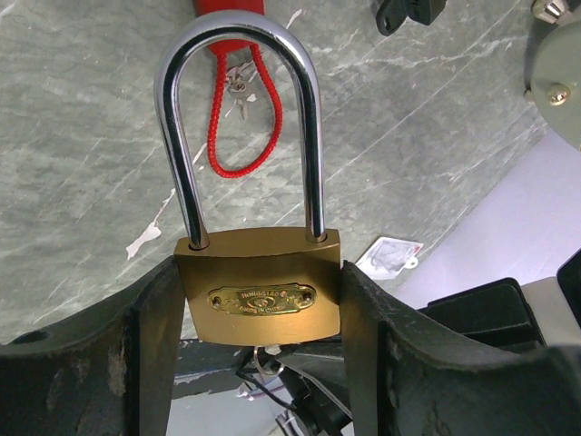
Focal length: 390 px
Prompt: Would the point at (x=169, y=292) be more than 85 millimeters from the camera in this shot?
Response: Yes

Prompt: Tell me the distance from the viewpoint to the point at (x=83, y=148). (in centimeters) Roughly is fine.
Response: 22 centimeters

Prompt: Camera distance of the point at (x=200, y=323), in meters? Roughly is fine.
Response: 0.15 meters

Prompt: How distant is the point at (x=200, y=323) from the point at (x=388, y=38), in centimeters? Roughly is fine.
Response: 27 centimeters

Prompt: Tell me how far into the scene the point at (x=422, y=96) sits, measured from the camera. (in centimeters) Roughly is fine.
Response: 39 centimeters

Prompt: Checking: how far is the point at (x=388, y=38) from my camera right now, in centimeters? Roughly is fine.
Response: 31 centimeters

